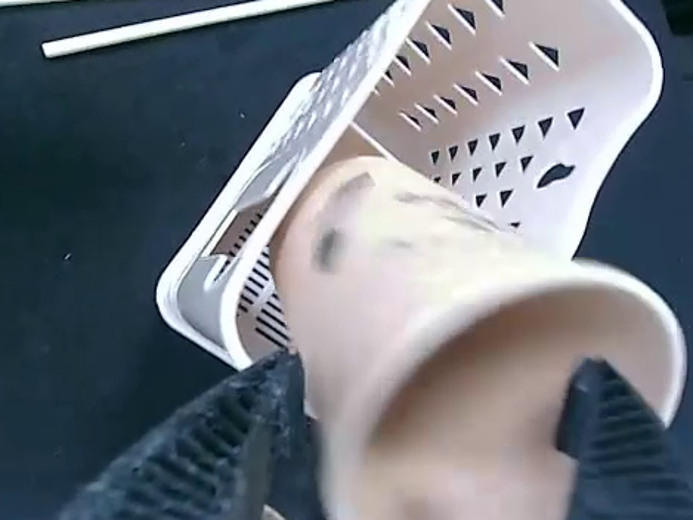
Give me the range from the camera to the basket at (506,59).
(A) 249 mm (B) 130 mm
A
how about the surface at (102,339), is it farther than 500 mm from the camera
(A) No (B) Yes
A
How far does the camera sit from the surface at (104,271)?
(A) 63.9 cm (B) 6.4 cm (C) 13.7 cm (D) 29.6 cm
D
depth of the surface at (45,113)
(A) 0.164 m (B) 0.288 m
B
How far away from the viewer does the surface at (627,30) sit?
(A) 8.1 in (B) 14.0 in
A
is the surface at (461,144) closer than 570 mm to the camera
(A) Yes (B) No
A
